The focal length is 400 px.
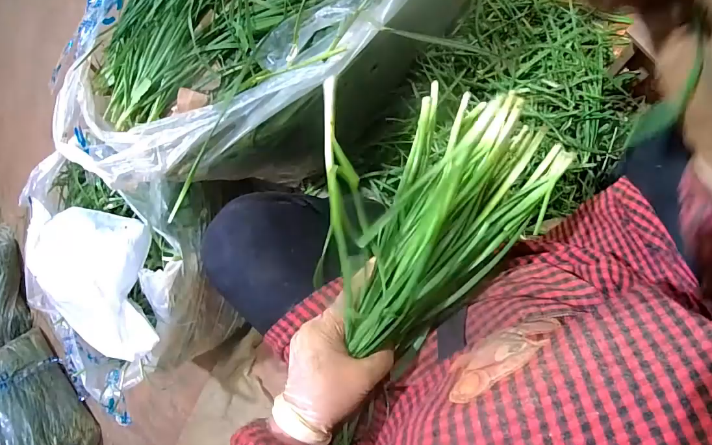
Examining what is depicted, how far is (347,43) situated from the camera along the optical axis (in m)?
0.402

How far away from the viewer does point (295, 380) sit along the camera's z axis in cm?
32.1

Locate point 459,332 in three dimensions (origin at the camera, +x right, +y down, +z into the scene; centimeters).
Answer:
(9.3, 10.0, 34.5)

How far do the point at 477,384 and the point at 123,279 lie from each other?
515mm

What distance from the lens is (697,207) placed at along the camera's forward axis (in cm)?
16.2

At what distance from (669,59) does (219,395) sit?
1.109 metres

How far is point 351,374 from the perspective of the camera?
0.306 metres

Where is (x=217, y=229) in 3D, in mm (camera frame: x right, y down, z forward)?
(-149, 4, 409)

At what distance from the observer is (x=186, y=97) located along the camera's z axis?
1.421 ft

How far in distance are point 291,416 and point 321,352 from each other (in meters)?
0.060

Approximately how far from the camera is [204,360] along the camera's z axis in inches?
37.98

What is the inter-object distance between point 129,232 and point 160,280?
10.2 cm

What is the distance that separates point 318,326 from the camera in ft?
1.050

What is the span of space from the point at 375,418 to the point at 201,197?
43.3 cm

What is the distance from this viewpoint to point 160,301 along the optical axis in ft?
1.635

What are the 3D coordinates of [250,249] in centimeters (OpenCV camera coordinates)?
(-10.7, 2.5, 39.3)

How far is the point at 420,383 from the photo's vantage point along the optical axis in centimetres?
33.2
